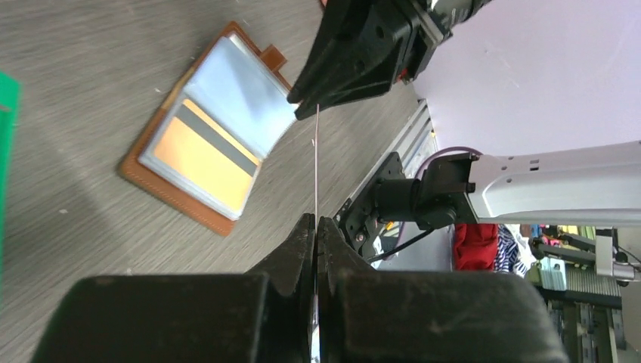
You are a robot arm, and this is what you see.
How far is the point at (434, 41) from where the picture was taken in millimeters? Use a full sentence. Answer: From the look of it, the point at (434, 41) is 180 millimeters from the camera.
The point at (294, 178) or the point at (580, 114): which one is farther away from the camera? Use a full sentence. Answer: Ranking the point at (294, 178) and the point at (580, 114) by depth, the farther comes out as the point at (580, 114).
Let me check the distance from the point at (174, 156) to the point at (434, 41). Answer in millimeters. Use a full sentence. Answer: Between the point at (174, 156) and the point at (434, 41), the distance is 188 millimeters.
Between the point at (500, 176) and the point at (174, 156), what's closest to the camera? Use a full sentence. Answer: Between the point at (500, 176) and the point at (174, 156), the one more in the foreground is the point at (174, 156).
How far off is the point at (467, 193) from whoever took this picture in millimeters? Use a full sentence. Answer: In camera coordinates, the point at (467, 193) has a depth of 378 millimeters.
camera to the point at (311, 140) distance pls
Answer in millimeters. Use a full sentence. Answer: The point at (311, 140) lies at roughly 386 millimeters from the camera.
